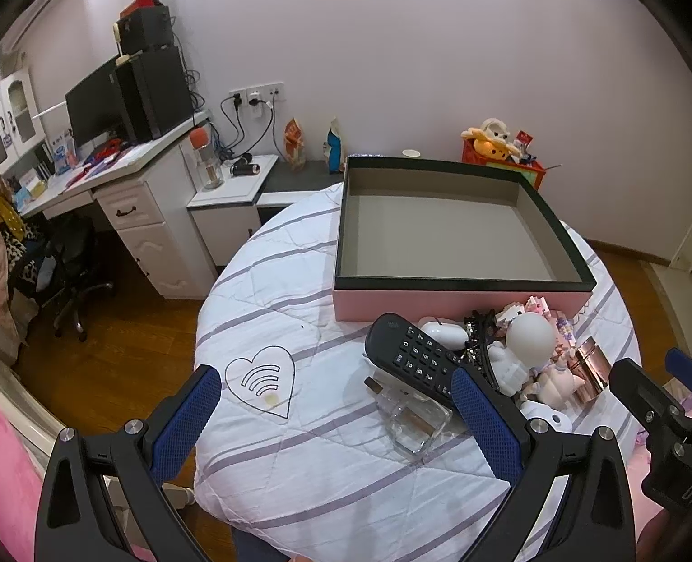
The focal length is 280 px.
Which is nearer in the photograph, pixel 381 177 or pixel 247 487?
pixel 247 487

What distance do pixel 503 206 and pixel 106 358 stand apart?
1621 mm

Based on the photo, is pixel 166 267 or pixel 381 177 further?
pixel 166 267

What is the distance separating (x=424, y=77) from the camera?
0.865m

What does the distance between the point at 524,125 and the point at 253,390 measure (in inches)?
55.03

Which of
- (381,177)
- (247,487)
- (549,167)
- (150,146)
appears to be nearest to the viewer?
(247,487)

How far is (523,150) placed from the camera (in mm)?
950

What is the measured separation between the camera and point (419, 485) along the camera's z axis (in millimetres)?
159

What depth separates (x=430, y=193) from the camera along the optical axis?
0.394 meters

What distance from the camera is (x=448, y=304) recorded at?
23.4 centimetres

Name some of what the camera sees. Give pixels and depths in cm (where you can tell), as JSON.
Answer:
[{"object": "clear glass bottle", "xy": [413, 416]}, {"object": "black remote", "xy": [415, 358], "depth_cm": 18.8}, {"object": "table", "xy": [295, 306], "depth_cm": 27.1}]

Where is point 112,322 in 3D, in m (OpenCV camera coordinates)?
(-1.253, 0.218, 1.093)

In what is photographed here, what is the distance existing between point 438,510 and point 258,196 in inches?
41.20

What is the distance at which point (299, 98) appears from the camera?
97.1 cm

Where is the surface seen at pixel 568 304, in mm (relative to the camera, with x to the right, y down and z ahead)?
(240, 23, 227)

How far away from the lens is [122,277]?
130.4cm

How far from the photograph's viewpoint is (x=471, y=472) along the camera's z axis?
6.34 inches

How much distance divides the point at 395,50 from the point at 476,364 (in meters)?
1.132
